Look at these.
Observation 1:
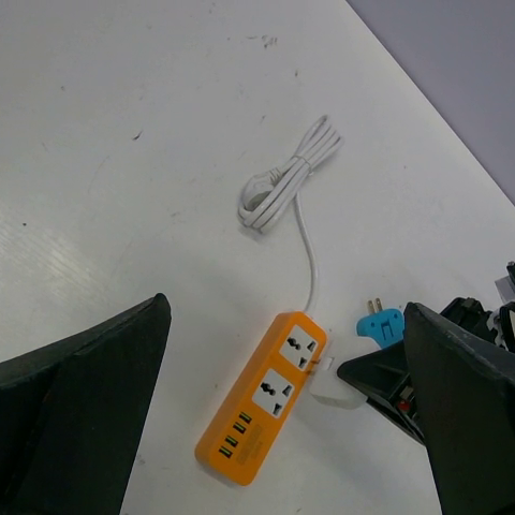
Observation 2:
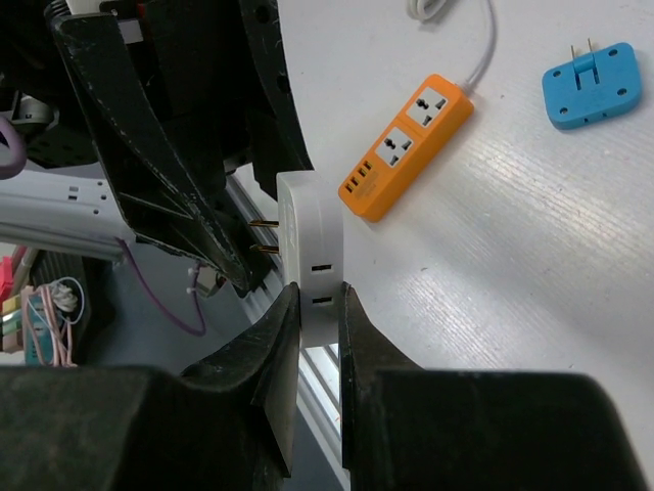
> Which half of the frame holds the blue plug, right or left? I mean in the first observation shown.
right
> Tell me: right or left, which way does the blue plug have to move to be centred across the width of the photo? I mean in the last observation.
left
